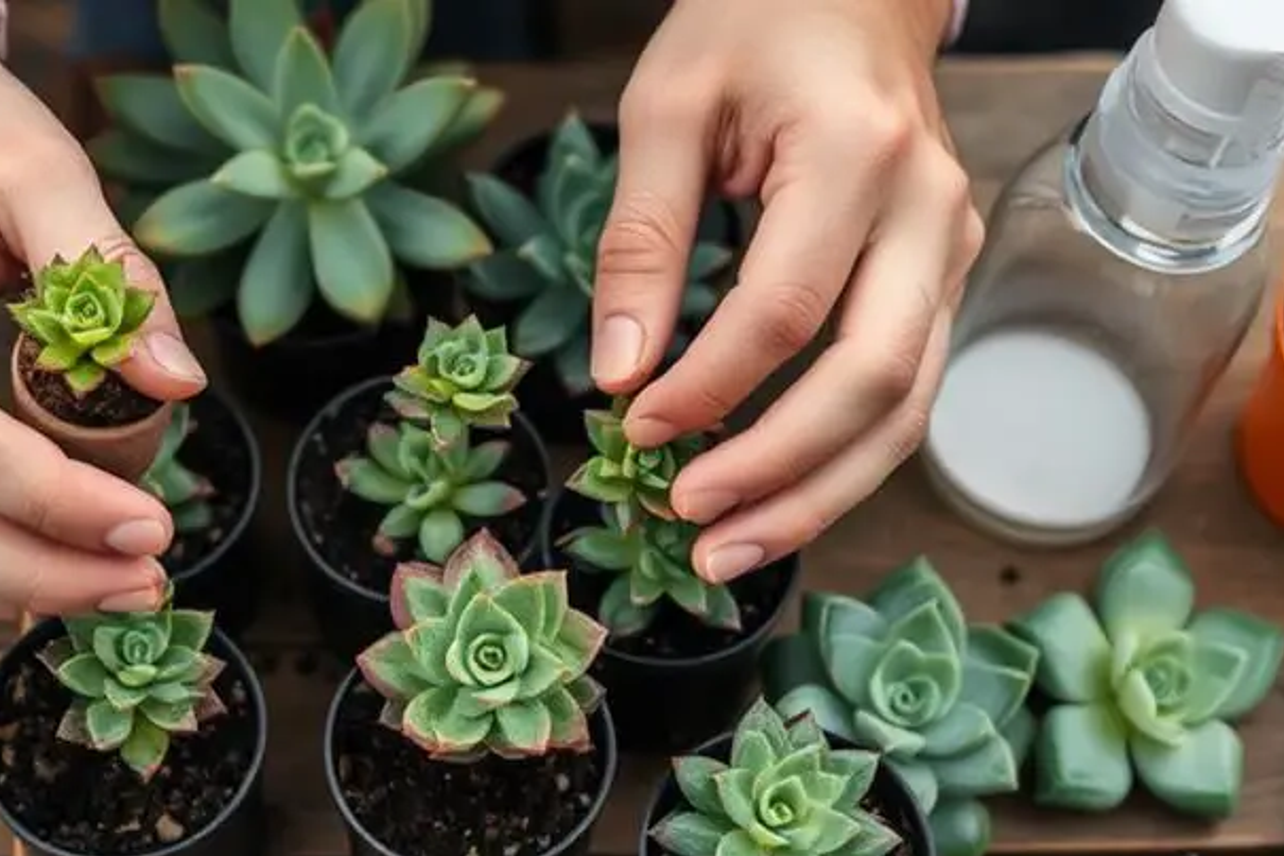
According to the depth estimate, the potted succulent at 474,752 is 0.76 m from the camera.
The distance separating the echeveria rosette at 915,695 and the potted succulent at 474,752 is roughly 0.12 m.
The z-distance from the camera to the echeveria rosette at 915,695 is 0.79 m.
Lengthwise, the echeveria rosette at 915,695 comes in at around 0.07 m.
